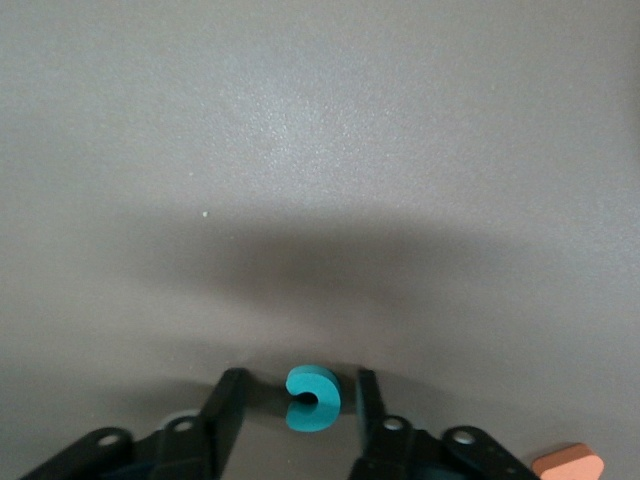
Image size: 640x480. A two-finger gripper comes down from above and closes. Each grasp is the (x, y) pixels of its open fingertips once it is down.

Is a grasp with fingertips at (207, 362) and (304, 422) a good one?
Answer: No

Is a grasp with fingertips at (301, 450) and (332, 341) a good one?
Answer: Yes

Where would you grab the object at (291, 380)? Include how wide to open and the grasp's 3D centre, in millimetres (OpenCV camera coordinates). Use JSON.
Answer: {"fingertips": [[260, 394], [368, 394]], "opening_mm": 43, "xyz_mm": [-3, 60, 154]}

